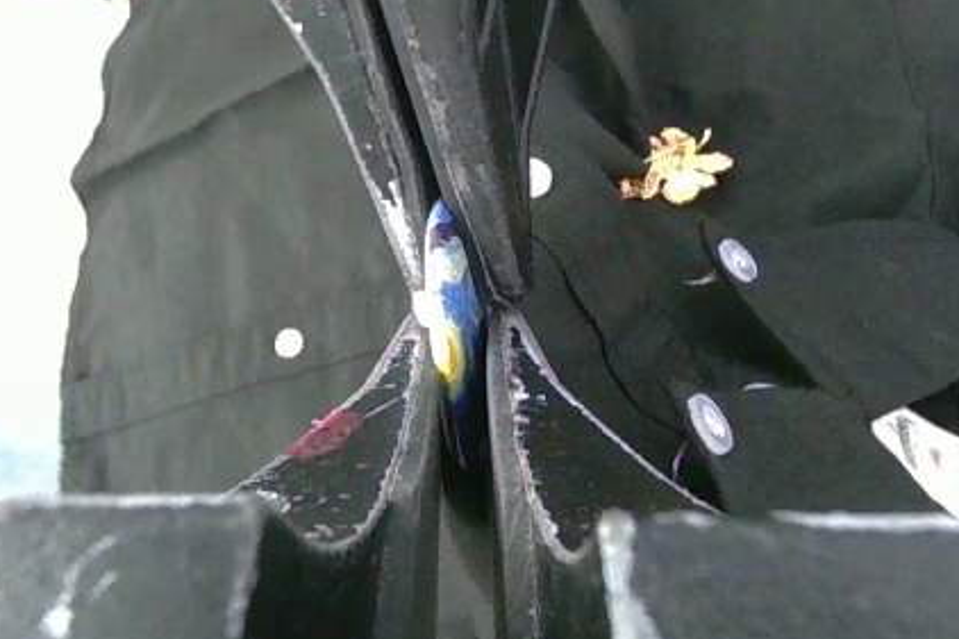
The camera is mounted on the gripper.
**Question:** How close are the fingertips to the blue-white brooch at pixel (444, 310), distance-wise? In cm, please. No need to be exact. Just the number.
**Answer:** 3

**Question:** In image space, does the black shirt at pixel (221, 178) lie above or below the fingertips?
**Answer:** above

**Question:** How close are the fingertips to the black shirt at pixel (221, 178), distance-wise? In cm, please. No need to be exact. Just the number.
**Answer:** 31

